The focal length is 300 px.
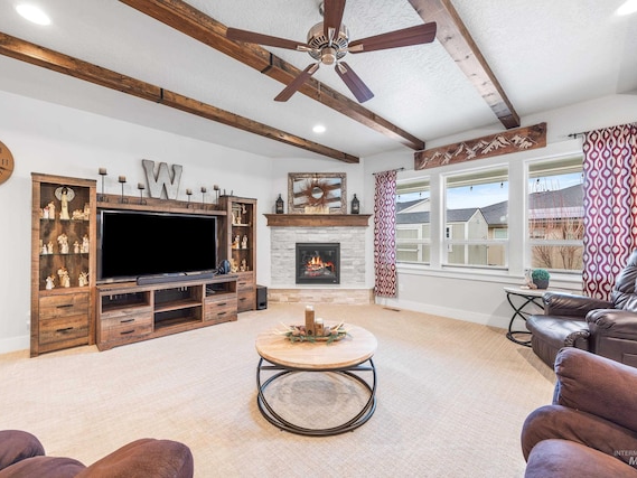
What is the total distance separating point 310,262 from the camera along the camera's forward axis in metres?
5.36

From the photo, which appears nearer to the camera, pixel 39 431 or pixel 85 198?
pixel 39 431

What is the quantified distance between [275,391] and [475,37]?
3.12 metres

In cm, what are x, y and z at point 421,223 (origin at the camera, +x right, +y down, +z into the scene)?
(172, -26, 499)

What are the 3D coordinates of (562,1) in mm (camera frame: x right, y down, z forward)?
(1573, -1531, 1946)

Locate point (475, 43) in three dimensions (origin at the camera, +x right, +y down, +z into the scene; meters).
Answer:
(1.22, -1.53, 2.34)

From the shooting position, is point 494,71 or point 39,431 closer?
point 39,431

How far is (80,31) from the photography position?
211 cm

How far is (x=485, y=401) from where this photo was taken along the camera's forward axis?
2197mm

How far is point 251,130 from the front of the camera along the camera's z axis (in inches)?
150

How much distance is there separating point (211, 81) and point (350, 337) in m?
2.66

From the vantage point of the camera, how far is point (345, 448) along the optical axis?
170 centimetres

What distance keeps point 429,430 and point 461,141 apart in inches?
151

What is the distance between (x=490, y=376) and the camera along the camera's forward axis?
2571 mm

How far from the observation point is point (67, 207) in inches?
127

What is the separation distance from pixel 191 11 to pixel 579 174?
4353 mm

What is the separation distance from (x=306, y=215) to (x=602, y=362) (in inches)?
171

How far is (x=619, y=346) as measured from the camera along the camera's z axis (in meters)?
2.17

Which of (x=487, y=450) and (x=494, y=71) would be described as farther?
(x=494, y=71)

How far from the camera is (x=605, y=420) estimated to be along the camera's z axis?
109cm

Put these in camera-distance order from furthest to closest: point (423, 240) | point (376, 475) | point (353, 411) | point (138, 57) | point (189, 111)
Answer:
point (423, 240), point (189, 111), point (138, 57), point (353, 411), point (376, 475)

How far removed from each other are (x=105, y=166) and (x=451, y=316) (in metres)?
5.11

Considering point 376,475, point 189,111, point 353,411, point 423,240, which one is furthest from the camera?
point 423,240
